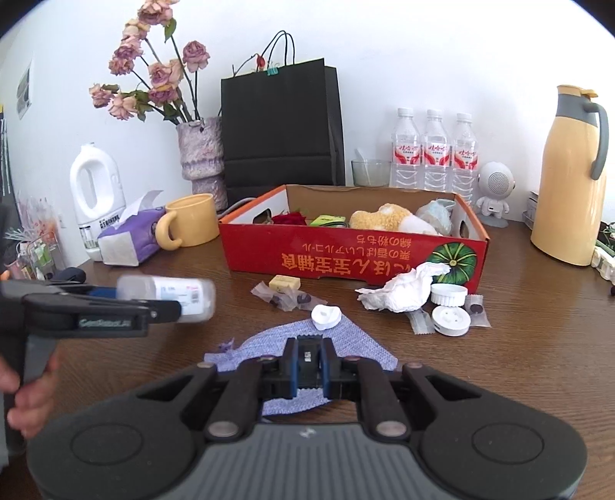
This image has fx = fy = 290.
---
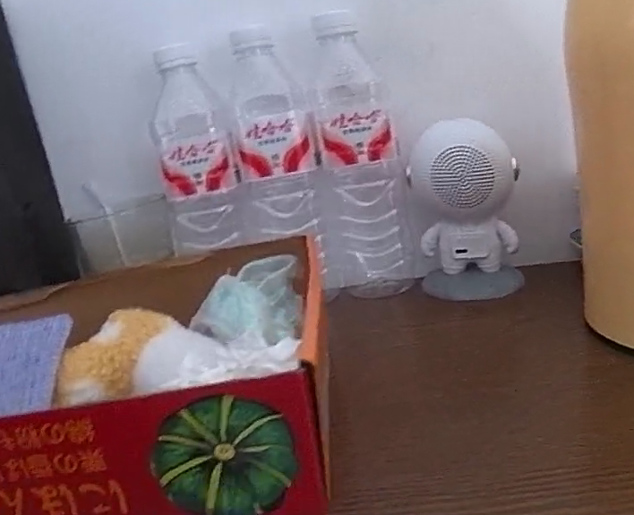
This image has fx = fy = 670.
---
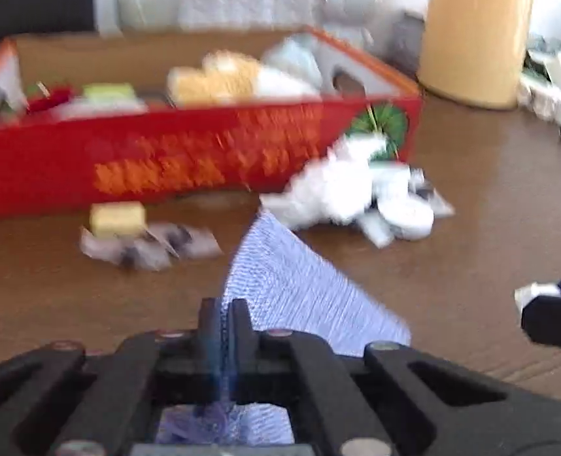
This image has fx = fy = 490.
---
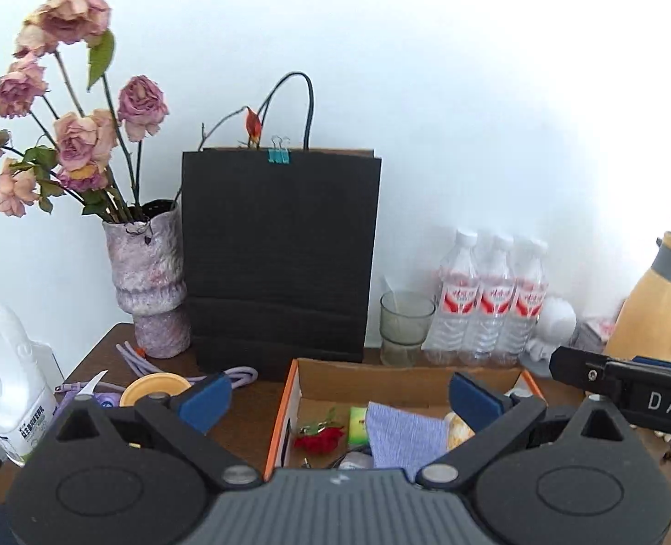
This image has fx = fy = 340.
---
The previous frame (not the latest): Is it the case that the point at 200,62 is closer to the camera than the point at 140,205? no
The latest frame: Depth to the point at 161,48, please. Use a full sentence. The camera is separated from the point at 161,48 by 409 mm.
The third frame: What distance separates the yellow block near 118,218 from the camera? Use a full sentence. Relative to the camera, the yellow block near 118,218 sits at a depth of 289 mm.
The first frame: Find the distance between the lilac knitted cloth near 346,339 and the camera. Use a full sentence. The camera's distance to the lilac knitted cloth near 346,339 comes out to 250 mm.
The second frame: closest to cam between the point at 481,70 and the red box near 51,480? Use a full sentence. Of the point at 481,70 and the red box near 51,480, the one in front from the camera's view is the red box near 51,480.
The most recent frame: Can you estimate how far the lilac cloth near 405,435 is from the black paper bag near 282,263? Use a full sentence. Measured point to point, the black paper bag near 282,263 and the lilac cloth near 405,435 are 252 mm apart.
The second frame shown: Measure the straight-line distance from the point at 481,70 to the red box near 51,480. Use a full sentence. Measured point to point, the point at 481,70 and the red box near 51,480 are 451 mm apart.
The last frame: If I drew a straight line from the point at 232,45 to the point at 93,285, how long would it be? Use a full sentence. Measured in 3D, the distance from the point at 232,45 to the point at 93,285 is 533 mm.
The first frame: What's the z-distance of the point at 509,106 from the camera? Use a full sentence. Along the camera's viewing axis, the point at 509,106 is 424 mm out.
